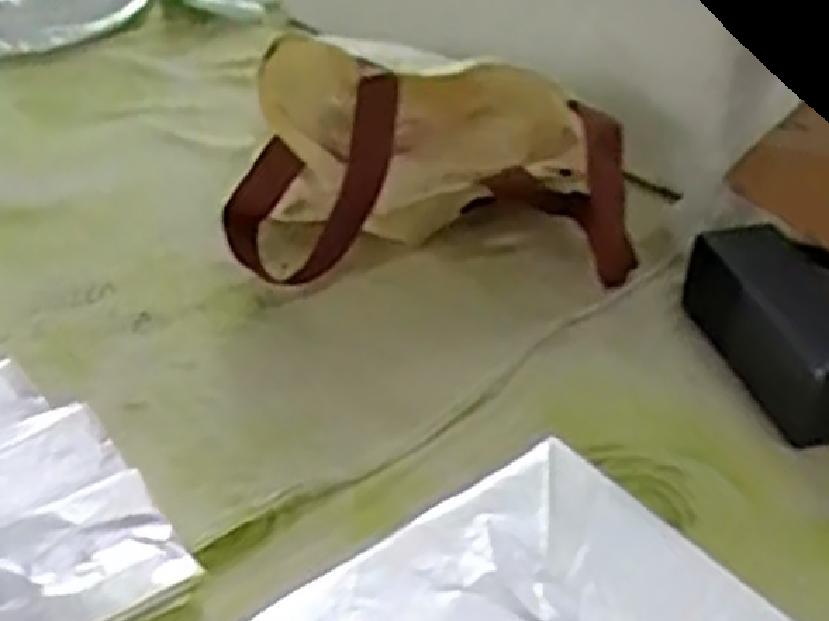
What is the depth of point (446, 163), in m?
0.63
